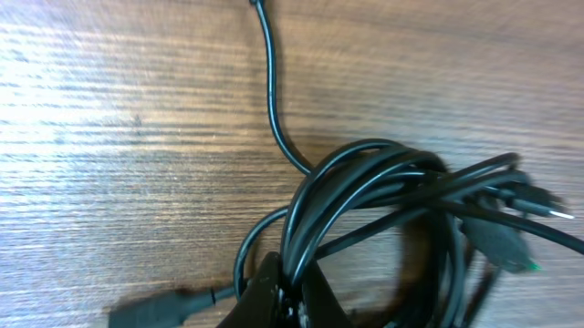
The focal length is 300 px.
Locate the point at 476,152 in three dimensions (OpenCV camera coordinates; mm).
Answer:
(83, -6, 133)

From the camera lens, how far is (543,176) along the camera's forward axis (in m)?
0.14

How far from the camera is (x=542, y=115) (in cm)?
14.0

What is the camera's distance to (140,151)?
102 mm

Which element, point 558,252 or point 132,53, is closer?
point 132,53

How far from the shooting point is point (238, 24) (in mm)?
108

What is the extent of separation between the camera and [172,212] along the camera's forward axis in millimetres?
105

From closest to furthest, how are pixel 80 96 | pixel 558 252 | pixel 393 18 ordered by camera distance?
1. pixel 80 96
2. pixel 393 18
3. pixel 558 252

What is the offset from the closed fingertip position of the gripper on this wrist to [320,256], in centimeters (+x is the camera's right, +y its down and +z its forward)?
(1.2, 0.1, 1.7)

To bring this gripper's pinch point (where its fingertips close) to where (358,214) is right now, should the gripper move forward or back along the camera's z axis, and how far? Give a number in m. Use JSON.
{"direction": "forward", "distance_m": 0.025}

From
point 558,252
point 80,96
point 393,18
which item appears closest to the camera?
point 80,96

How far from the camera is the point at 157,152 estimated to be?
0.10 metres

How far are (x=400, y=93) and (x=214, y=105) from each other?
7.5cm

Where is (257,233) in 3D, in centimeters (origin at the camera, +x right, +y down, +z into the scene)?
(-1.3, 2.5, 11.0)

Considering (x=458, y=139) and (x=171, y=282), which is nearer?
(x=171, y=282)

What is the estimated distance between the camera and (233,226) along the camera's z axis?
11.0cm

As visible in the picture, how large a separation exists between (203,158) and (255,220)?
0.097 feet

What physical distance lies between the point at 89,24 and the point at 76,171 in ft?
0.16

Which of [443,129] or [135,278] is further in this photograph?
[443,129]

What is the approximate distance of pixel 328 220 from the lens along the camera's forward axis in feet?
0.29

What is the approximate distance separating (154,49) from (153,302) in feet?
0.29

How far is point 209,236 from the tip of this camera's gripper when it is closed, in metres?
0.03

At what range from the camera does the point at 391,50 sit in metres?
0.12

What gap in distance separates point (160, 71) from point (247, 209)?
0.189 ft

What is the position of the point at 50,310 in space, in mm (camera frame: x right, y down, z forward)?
(-80, 48, 97)

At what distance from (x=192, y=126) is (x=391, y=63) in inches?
3.28

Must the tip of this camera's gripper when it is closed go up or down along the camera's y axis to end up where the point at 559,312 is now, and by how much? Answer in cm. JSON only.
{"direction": "down", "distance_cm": 4.0}
